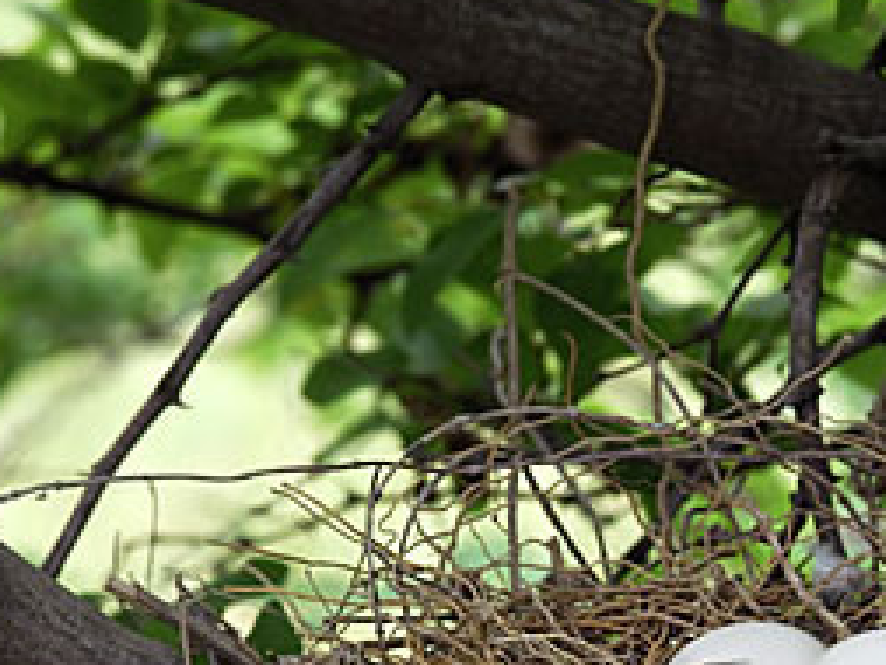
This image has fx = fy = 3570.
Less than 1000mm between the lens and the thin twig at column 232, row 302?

yes

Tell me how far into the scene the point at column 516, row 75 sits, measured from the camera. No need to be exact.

About 830mm.

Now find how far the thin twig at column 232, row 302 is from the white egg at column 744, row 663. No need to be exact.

The distance is about 136mm.

